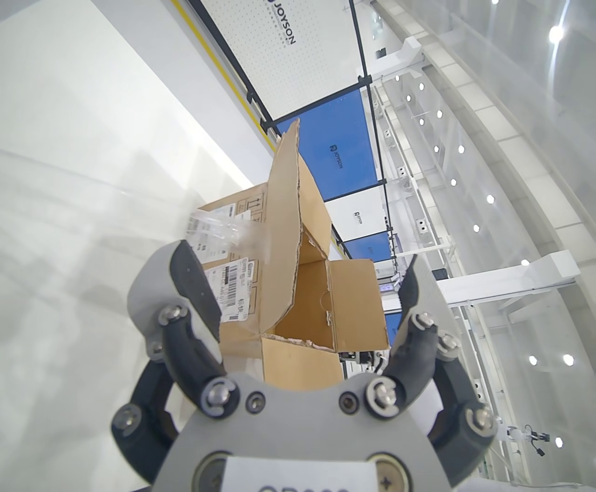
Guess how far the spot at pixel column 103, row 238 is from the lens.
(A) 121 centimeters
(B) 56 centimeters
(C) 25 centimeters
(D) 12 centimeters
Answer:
C
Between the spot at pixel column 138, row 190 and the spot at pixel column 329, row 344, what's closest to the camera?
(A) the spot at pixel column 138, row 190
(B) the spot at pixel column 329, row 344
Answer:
A
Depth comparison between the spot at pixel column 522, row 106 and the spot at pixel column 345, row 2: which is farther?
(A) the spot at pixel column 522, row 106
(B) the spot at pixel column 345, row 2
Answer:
A
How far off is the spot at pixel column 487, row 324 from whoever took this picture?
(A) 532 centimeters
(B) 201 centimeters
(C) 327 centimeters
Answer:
A
